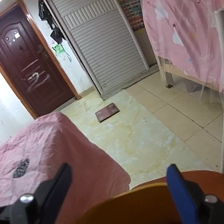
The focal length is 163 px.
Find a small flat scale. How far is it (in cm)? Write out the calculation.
Pixel: (107, 113)
Edges: (96, 118), (116, 106)
Span in the image = √((116 - 96)² + (118 - 106)²) = 23 px
True span ≈ 26.9 cm
Distance = focal length · true span / span in the image = 163 · 26.9 / 23 = 190.6 cm
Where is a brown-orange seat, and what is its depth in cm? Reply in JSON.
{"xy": [208, 179], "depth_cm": 41.0}
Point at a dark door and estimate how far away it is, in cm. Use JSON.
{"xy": [23, 61], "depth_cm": 213.5}
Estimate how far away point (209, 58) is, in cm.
91.6
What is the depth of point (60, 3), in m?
1.394
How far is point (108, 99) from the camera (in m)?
2.134
